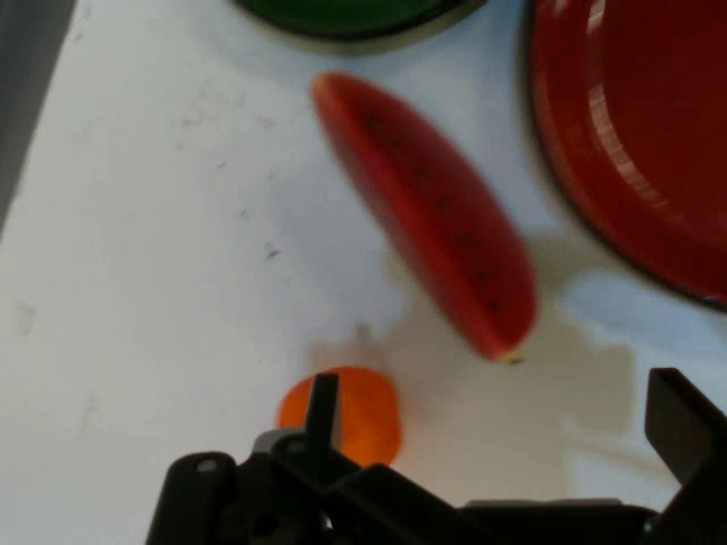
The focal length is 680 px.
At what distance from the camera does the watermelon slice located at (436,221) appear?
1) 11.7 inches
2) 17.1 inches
1
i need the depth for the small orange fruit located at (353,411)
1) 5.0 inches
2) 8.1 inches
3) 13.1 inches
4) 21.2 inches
3
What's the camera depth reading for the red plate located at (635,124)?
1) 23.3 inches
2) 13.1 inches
2
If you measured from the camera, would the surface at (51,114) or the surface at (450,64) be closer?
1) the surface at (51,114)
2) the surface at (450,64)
2
